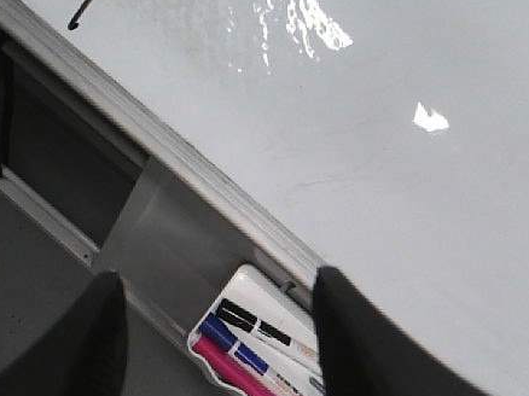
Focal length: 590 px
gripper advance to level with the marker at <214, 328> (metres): 0.282
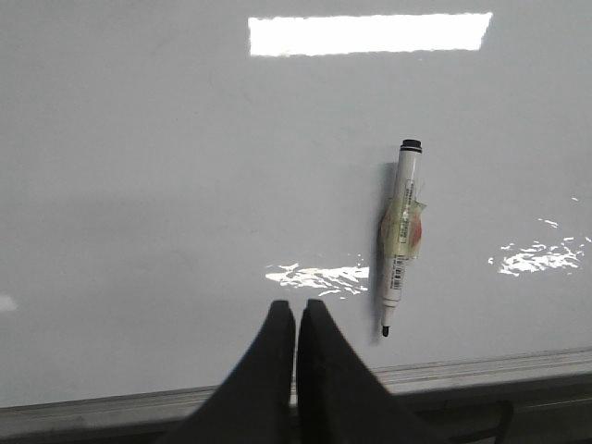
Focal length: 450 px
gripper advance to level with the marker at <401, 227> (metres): 0.189
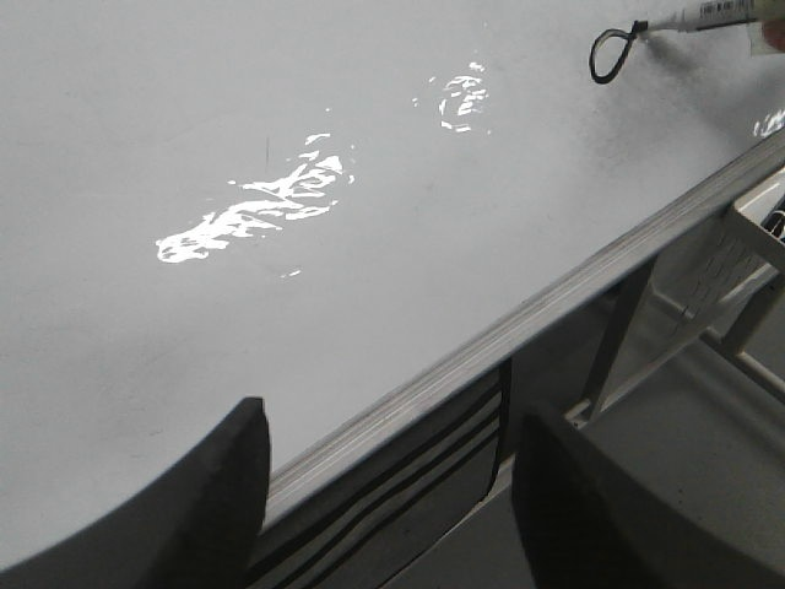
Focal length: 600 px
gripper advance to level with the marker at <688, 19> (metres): 0.279
